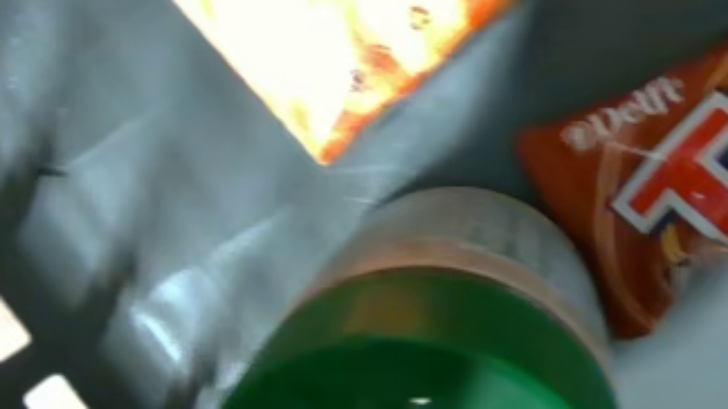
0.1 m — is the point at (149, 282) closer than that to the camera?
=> No.
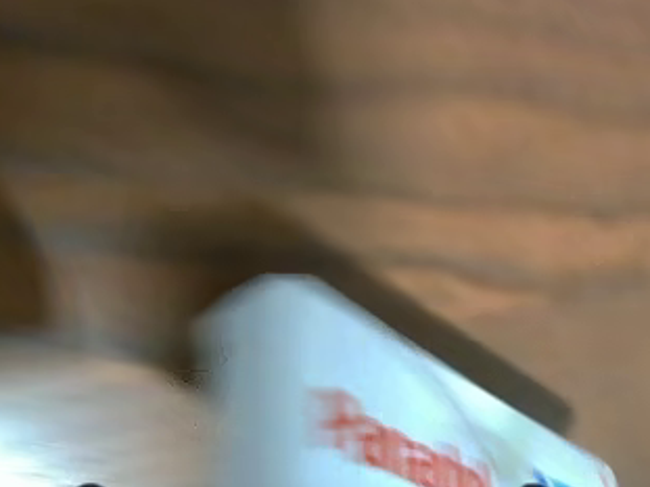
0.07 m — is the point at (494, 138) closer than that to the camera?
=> No.
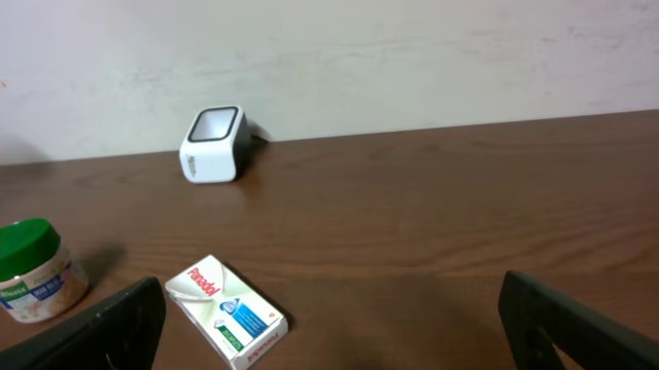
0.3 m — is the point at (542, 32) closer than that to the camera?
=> No.
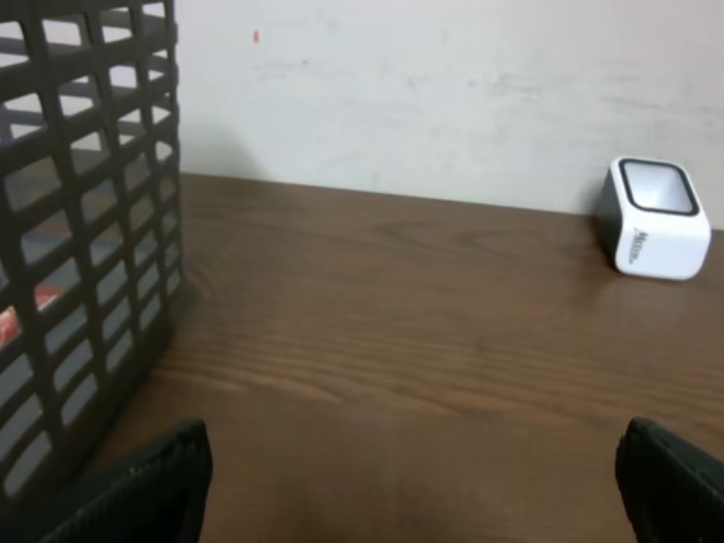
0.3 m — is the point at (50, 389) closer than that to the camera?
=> Yes.
